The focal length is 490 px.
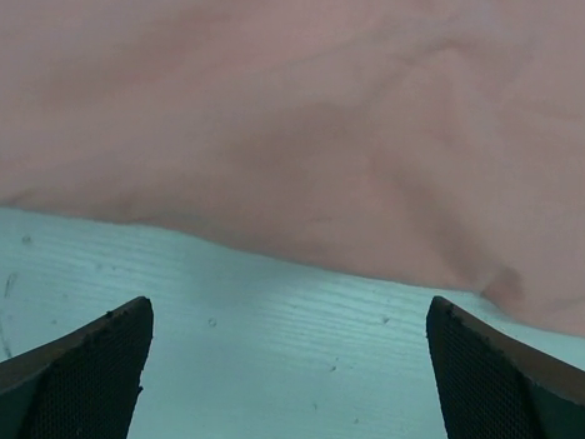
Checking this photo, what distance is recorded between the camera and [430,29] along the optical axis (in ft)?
0.750

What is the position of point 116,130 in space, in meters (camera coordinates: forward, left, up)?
(0.224, 0.079, 0.040)

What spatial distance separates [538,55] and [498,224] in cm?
8.2

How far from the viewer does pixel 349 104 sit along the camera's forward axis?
22.9cm

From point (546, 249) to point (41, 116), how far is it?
9.79 inches

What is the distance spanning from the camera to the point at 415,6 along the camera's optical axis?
227 millimetres

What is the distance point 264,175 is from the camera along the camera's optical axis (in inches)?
9.07

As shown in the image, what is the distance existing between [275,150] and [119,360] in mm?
131

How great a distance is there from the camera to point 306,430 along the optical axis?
24.5 cm

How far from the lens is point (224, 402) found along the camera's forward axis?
24.0cm

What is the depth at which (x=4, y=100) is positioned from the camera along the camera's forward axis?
0.220 meters

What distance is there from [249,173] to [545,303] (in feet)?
0.542

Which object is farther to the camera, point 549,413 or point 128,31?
point 128,31

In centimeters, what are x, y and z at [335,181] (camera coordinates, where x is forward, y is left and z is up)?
(23.3, -2.1, 1.8)

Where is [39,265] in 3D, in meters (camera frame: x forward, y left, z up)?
(0.228, 0.117, -0.022)

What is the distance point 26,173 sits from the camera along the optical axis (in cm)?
22.3

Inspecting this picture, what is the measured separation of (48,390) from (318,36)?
0.186 meters

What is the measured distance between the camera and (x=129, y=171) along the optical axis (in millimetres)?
226

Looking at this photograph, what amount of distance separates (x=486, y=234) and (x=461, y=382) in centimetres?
14.0

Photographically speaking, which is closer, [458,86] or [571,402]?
[571,402]

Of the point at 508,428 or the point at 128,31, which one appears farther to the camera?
the point at 128,31
